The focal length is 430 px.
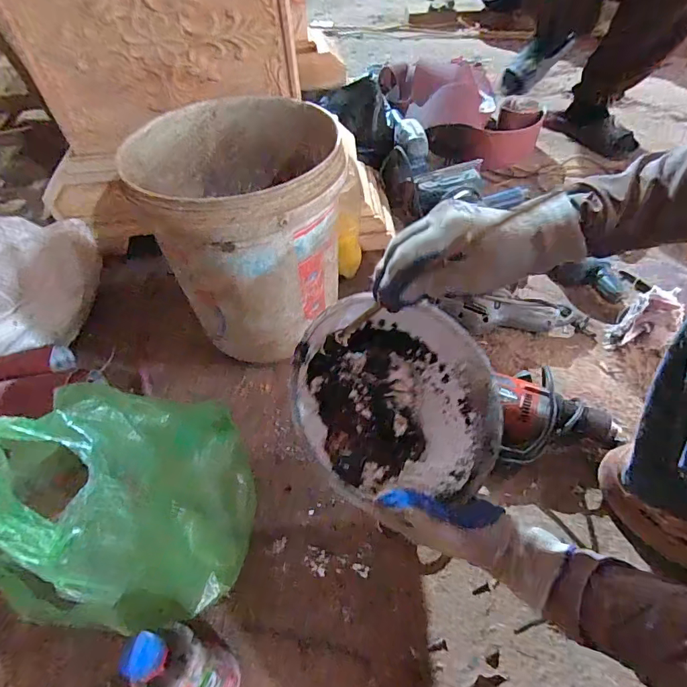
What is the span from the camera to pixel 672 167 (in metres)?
0.316

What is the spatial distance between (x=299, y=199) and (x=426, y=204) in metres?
0.493

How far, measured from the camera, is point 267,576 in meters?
0.546

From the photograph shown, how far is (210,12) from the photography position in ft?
2.226

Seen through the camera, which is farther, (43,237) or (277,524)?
(43,237)

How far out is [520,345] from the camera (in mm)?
769

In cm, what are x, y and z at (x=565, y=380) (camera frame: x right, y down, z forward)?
(36.6, 6.0, 71.4)

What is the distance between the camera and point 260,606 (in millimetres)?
527

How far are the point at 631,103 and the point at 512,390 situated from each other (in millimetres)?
1279

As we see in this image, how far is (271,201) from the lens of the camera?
0.515 meters

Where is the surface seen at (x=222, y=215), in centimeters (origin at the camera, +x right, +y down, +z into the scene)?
(-14.1, -15.0, 50.5)

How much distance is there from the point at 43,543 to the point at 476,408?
1.273 feet

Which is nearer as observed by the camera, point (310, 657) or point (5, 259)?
point (310, 657)

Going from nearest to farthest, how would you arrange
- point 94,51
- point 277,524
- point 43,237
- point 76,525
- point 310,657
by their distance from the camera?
point 76,525 < point 310,657 < point 277,524 < point 94,51 < point 43,237

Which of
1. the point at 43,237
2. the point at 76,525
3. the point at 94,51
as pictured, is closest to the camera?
the point at 76,525

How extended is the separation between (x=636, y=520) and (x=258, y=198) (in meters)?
0.613

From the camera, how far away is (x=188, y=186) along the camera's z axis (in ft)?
2.397

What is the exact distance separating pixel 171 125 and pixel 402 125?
53.2cm

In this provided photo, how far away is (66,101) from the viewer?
2.494ft

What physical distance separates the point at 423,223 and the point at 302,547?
44.6 centimetres

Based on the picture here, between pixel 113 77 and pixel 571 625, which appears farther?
pixel 113 77

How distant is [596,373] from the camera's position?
0.721 metres

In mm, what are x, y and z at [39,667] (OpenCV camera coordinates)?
(-363, 388, 519)
